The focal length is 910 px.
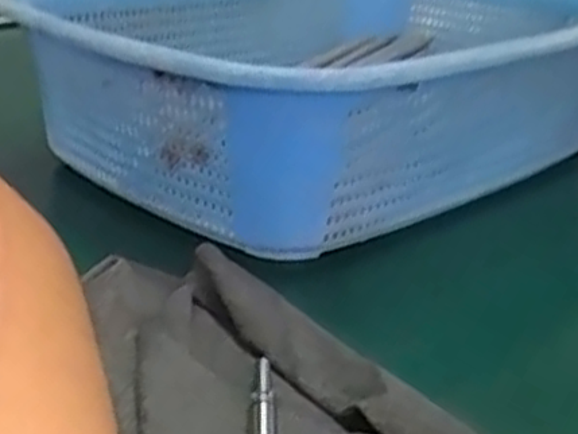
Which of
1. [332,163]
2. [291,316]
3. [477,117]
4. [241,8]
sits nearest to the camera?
[291,316]

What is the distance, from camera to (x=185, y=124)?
1.205 feet

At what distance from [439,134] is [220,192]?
9.8cm

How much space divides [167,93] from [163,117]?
14 mm

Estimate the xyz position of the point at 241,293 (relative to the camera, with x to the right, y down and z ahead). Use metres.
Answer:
(-0.017, 0.028, 0.332)

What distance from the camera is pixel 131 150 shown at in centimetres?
40.1

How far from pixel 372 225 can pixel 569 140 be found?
0.447ft

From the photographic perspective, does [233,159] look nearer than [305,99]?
No

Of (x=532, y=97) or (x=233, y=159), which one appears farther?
(x=532, y=97)

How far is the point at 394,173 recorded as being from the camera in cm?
39.5

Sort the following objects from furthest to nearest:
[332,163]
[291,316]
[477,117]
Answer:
1. [477,117]
2. [332,163]
3. [291,316]

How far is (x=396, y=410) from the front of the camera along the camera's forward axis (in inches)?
10.68

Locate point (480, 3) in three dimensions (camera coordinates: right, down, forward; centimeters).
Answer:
(12.1, -13.6, 57.8)

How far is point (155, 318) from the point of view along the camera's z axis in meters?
0.318

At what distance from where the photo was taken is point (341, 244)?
0.395 metres

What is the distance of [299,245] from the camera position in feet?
1.262

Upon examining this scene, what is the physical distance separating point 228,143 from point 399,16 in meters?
0.284

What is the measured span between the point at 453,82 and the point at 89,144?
171 mm

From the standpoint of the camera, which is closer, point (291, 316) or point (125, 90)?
point (291, 316)

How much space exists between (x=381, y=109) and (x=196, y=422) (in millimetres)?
145

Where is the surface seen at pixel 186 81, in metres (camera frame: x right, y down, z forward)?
(-0.040, -0.053, 0.352)

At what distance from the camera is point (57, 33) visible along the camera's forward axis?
0.390 meters

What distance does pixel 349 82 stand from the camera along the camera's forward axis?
0.323m
